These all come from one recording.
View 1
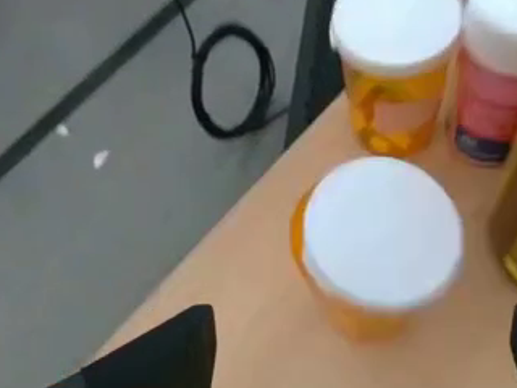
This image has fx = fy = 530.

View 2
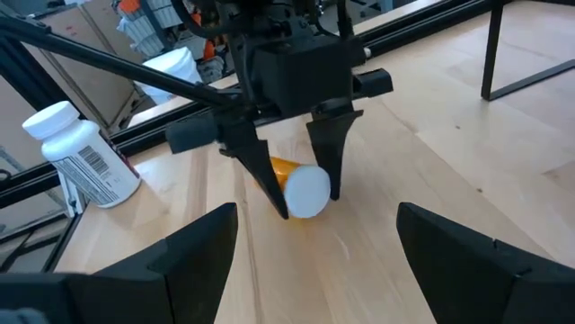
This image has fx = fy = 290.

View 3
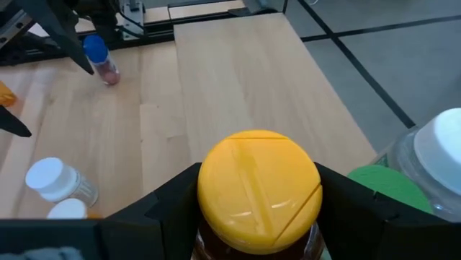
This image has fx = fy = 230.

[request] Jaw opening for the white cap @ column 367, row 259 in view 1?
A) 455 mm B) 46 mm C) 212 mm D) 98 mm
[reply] B
